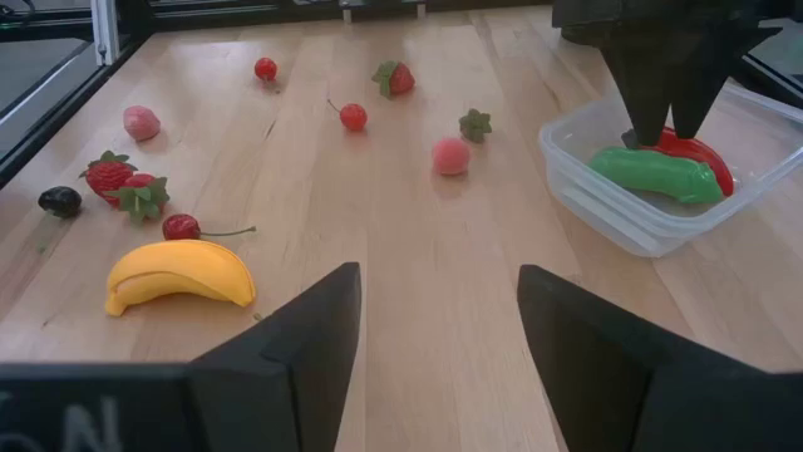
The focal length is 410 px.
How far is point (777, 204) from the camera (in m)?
0.30
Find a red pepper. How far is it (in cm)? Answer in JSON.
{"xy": [690, 150], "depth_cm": 30.4}
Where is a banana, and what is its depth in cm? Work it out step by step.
Pixel: (173, 265)
Endpoints: (108, 280), (247, 269)
Apparent span = √((247 - 108)² + (280 - 269)²) = 139 px
Actual span ≈ 8.6 cm
Distance from the camera = focal length × actual span / apparent span = 410 × 8.6 / 139 = 25.4 cm
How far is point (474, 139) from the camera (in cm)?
36.7
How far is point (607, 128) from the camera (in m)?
0.33
